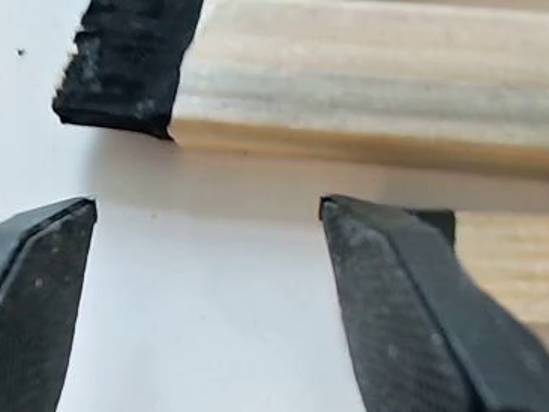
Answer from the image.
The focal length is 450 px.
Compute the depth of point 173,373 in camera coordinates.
10.0 centimetres

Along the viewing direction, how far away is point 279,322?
10.5 centimetres

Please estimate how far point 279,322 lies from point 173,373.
2.6 centimetres

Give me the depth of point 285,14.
10.8 centimetres

